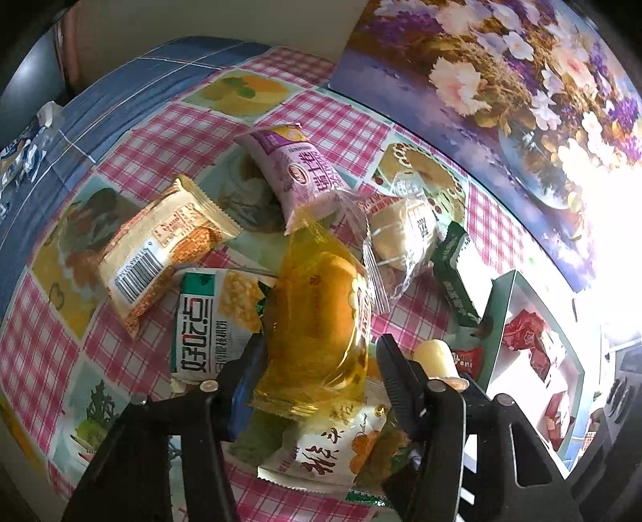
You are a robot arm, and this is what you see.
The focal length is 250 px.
### Please estimate how far the surface at column 205, row 310 lies from the surface at column 452, row 245.
Options: 0.058 metres | 0.289 metres | 0.170 metres | 0.099 metres
0.170 metres

### the surface at column 125, row 293 vs the surface at column 167, row 133, which is further away
Options: the surface at column 167, row 133 | the surface at column 125, row 293
the surface at column 167, row 133

### Based on this photo, what's the distance between the surface at column 125, row 293 and the surface at column 167, row 133?
Options: 0.088 metres | 0.021 metres | 0.043 metres | 0.180 metres
0.180 metres

